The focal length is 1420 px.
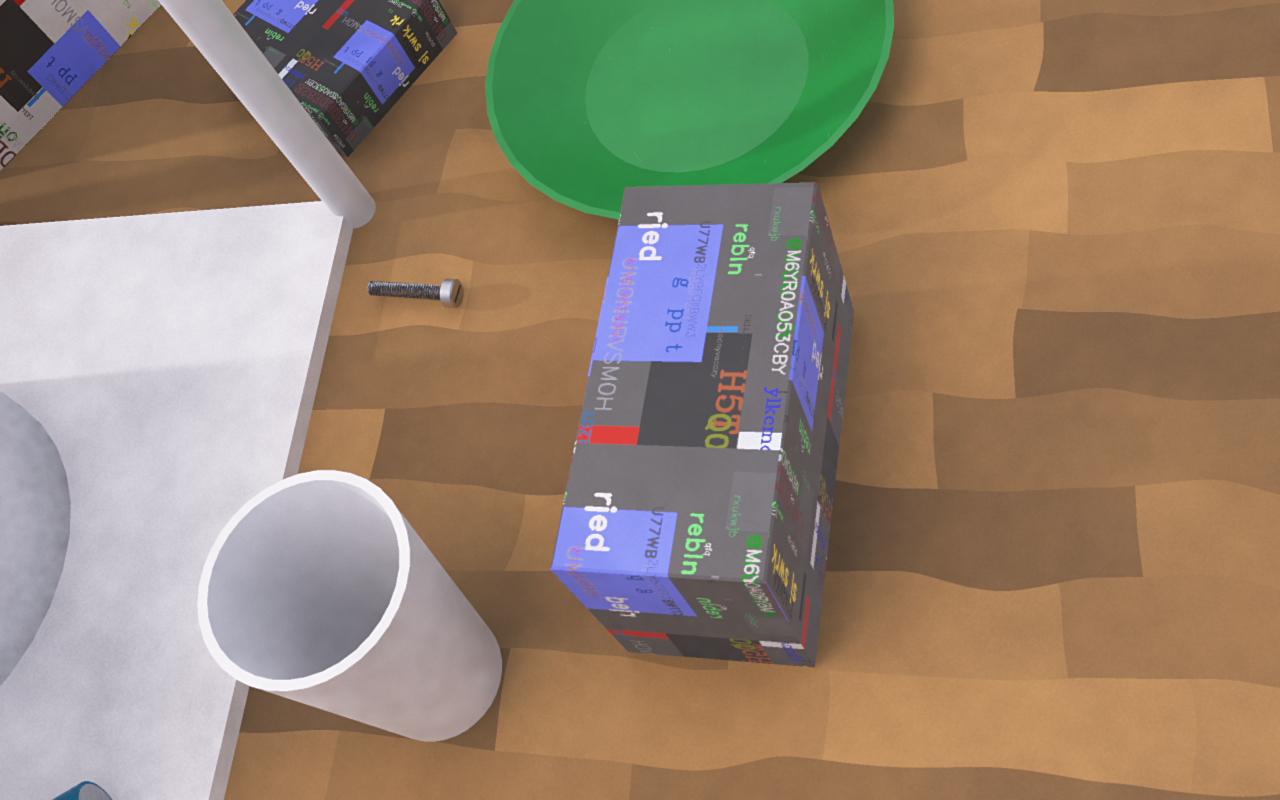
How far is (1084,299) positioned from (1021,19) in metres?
0.127

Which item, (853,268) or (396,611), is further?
(853,268)

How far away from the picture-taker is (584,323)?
536 millimetres

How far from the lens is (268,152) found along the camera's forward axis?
2.042 ft

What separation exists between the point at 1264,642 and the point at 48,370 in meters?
0.469

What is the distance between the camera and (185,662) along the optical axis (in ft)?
1.660

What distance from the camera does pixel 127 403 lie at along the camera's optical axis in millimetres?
568

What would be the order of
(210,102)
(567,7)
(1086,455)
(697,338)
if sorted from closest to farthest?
(697,338), (1086,455), (567,7), (210,102)

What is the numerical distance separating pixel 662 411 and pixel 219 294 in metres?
0.248

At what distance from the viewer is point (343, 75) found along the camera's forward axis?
0.590 metres

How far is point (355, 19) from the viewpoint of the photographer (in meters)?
0.604

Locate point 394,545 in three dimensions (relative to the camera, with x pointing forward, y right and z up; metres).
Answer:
(0.447, -0.077, -0.046)

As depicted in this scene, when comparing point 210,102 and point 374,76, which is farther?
point 210,102

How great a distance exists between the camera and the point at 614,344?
0.430 metres

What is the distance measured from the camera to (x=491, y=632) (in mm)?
485

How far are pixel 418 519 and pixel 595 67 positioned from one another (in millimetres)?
204

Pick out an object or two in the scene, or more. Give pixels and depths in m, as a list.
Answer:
- bolt [421, 291]: 0.554 m
- cup [331, 596]: 0.460 m

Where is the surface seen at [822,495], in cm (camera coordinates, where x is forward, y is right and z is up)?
(45.7, 5.9, -3.1)
